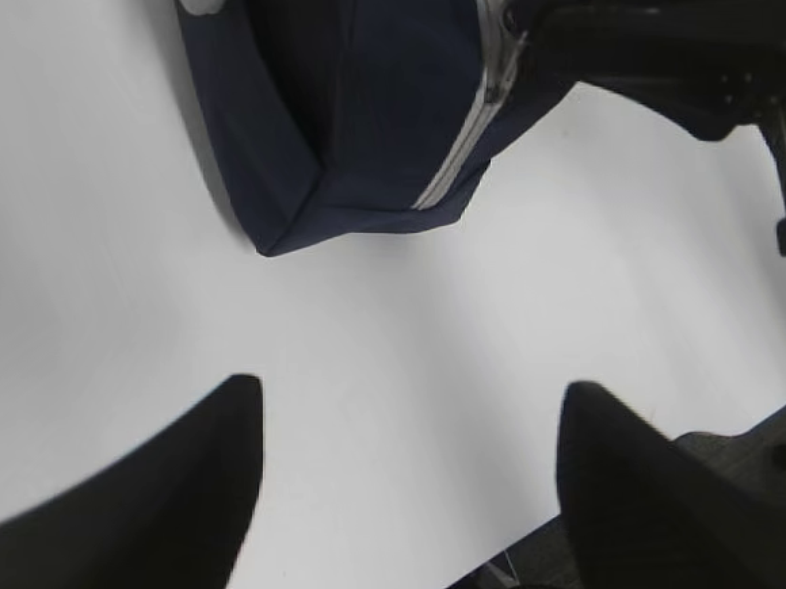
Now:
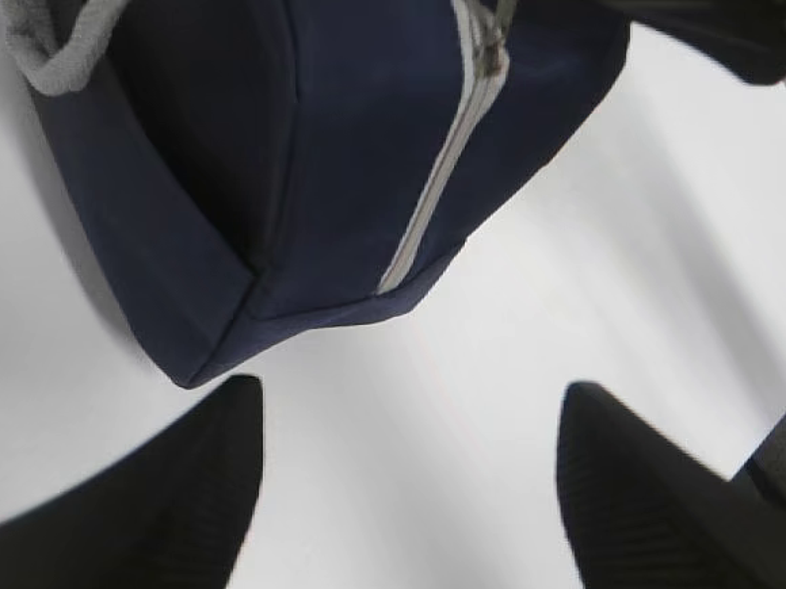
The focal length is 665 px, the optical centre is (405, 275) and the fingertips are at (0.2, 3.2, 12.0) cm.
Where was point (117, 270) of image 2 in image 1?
[229, 154]
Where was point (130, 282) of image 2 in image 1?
[238, 162]
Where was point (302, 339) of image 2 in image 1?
[363, 236]
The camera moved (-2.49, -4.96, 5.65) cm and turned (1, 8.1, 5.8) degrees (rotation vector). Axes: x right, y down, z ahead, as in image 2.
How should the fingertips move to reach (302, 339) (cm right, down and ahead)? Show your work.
Match in image 1: (363, 236)
Lens distortion: small
Without the rotation = (363, 236) rotated by (-1, -8.1, -5.8) degrees = (264, 256)
Shift in y = 256 - 339 = -83 px
Pixels from centre = 256 - 275 = -19 px
Depth = (focal length * move down - pixels from centre * move ahead) / shift = (665 * (-4.96) - (-19) * 5.65) / (-83) = (-3298.4 - (-107.35)) / (-83) = -3191.05 / (-83) = 38.4 cm
Right of the camera = (x - centre x) * depth / focal length = (302 - 405) * 38.4 / 665 = -5.9 cm
Down from the camera = (y - centre y) * depth / focal length = (339 - 275) * 38.4 / 665 = 3.7 cm
Offset = (right, down, depth) - fingertips = (-5.9, 3.7, 38.4) - (0.2, 3.2, 12.0) = (-6.1, 0.5, 26.4) cm
Would the fingertips close on that exact spot? no
